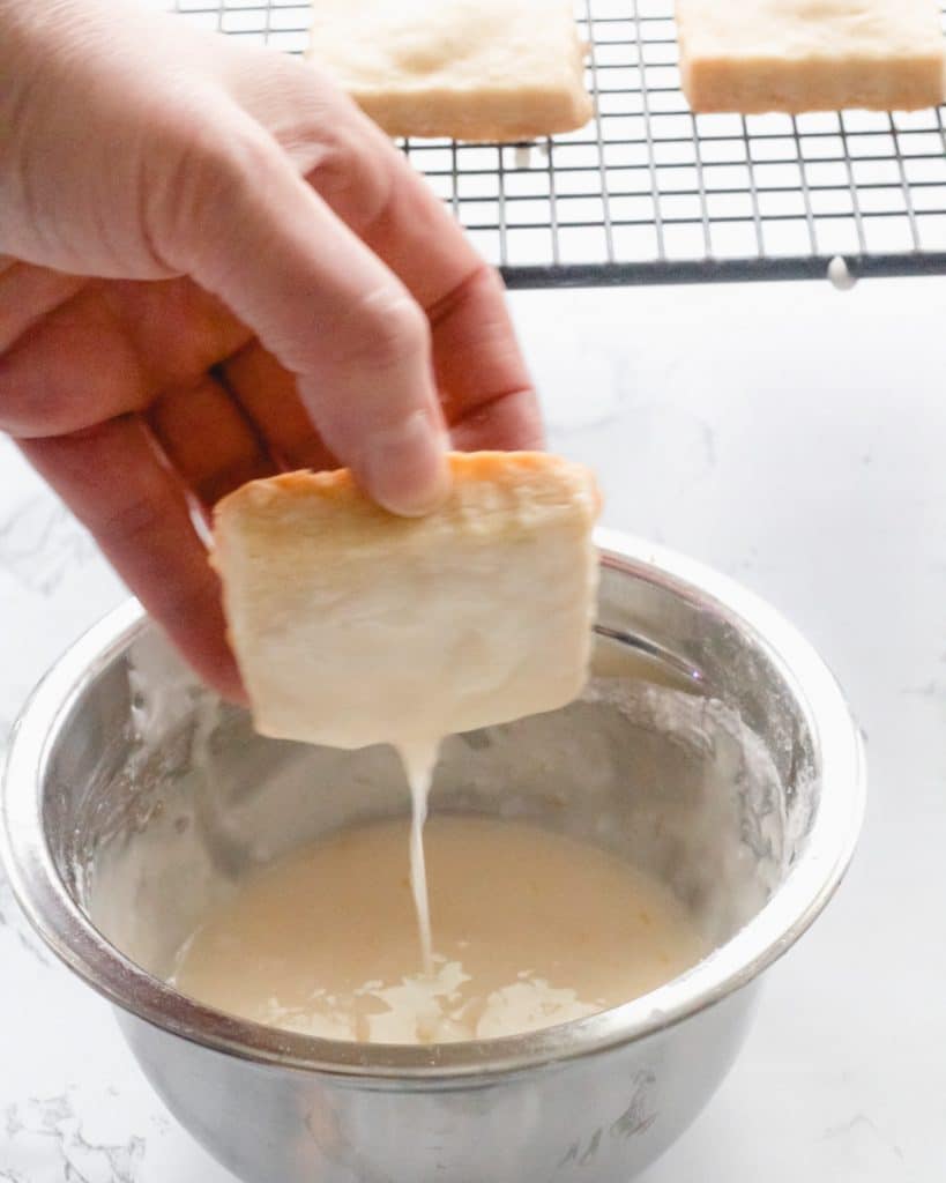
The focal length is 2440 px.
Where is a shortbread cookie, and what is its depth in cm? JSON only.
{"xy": [409, 601], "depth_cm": 40.9}
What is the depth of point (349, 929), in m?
0.496
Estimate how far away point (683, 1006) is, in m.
0.380
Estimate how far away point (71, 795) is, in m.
0.449
